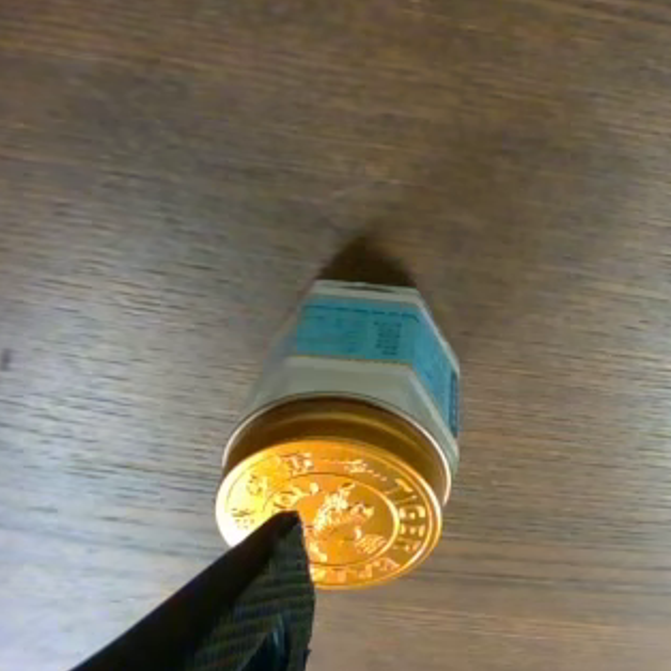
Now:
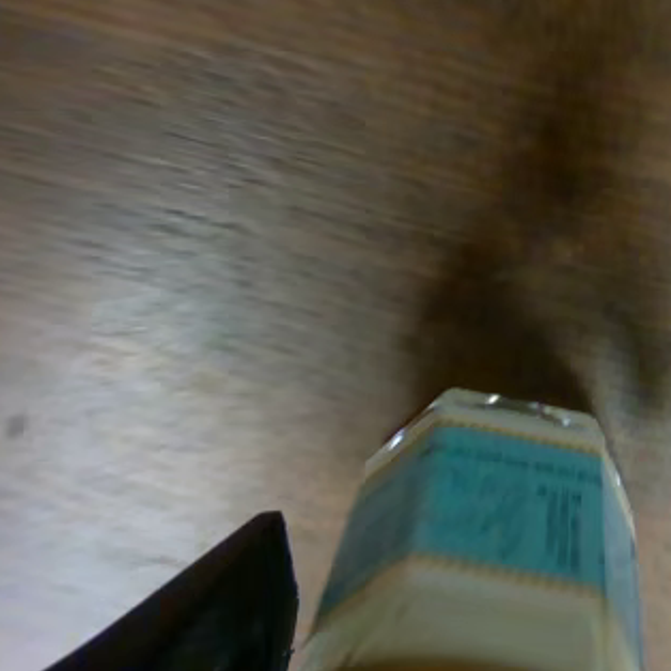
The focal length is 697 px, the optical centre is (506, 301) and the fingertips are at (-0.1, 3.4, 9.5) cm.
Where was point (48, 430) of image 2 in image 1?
[30, 359]
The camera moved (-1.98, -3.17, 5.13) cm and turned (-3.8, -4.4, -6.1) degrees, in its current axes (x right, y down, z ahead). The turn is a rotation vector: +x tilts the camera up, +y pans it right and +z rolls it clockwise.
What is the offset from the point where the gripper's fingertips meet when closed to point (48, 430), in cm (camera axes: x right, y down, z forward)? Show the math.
Same point in image 1: (30, 359)
Lens distortion: small
Without the rotation = (30, 359) rotated by (3.8, 4.4, 6.1) degrees = (104, 265)
Disparity in y = 265 − 430 = -165 px
Pixels from centre = 265 − 301 = -36 px
Depth = (focal length × move down − pixels from centre × move ahead) ÷ disparity = (697 × (-3.17) − (-36) × 5.13) ÷ (-165) = (-2209.49 − (-184.68)) ÷ (-165) = -2024.81 ÷ (-165) = 12.3 cm
Right of the camera = (x − centre x) × depth ÷ focal length = (48 − 506) × 12.3 ÷ 697 = -8.1 cm
Down from the camera = (y − centre y) × depth ÷ focal length = (430 − 301) × 12.3 ÷ 697 = 2.3 cm
Offset = (right, down, depth) − fingertips = (-8.1, 2.3, 12.3) − (-0.1, 3.4, 9.5) = (-8.0, -1.1, 2.8) cm
Would the fingertips close on that exact spot? no
